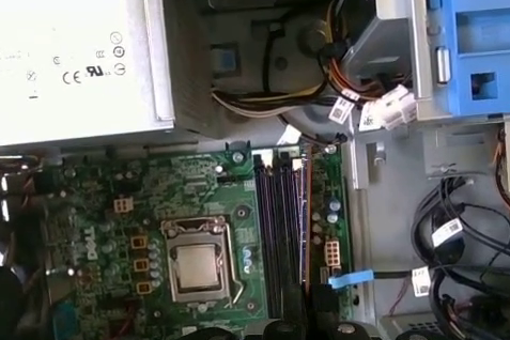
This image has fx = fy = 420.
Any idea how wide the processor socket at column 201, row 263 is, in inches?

1.9 inches.

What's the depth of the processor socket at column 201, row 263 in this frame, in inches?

13.0 inches.

